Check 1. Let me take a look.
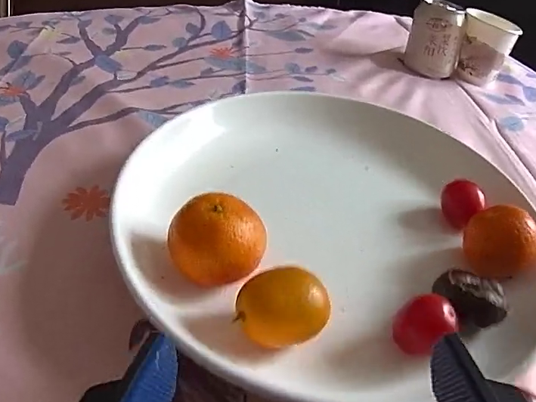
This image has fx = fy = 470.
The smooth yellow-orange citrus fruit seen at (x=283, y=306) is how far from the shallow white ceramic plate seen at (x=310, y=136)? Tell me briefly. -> Roughly 18.1 centimeters in a straight line.
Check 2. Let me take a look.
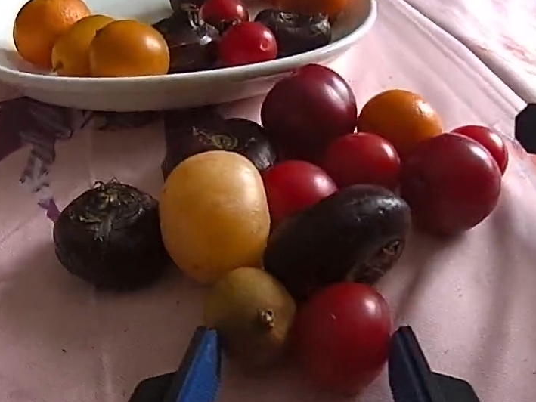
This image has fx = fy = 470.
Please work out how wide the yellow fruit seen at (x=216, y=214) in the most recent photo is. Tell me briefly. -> Best guess: 3.3 centimeters.
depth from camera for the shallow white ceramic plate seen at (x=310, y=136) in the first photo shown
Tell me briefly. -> 34.2 centimeters from the camera.
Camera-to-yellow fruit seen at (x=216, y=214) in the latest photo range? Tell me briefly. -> Roughly 13.0 centimeters from the viewpoint.
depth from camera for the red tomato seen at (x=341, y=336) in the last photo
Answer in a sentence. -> I'd estimate 12.1 centimeters.
